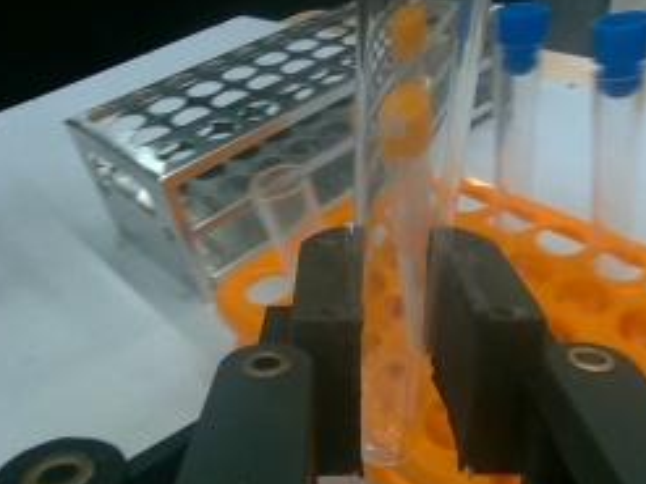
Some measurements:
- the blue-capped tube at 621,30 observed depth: 153 mm
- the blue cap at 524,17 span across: 15 mm
